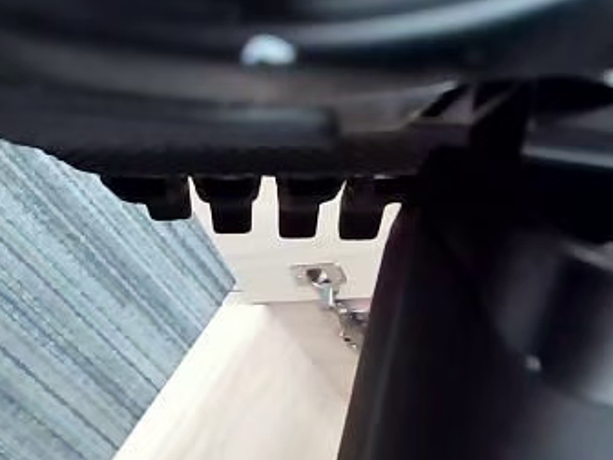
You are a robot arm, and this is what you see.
The front-to-back separation from point (x=477, y=276) back to point (x=11, y=261) is 38 cm.
Measured from the camera, point (x=188, y=397) is 50 cm away.
Looking through the camera, point (x=610, y=115) is about 6 cm away.
